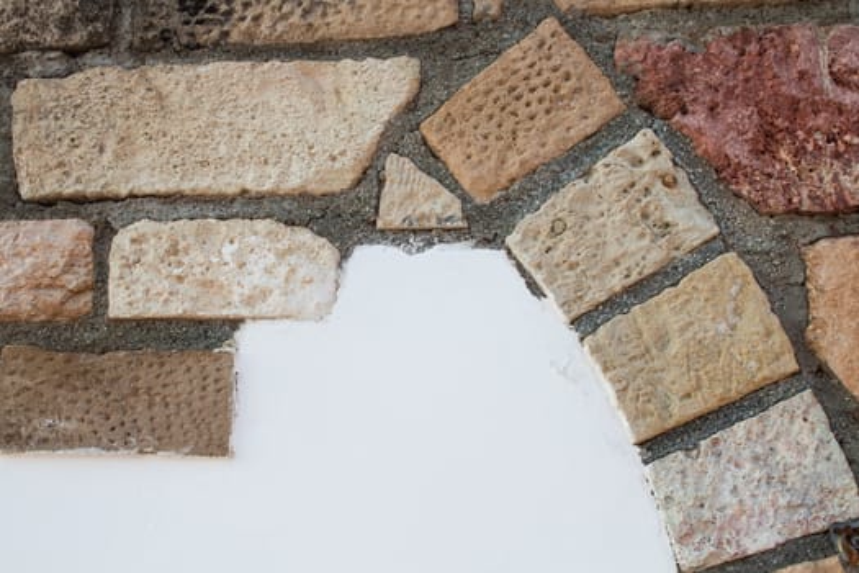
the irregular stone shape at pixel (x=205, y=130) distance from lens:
65.0 in
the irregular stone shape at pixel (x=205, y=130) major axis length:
15.0 in
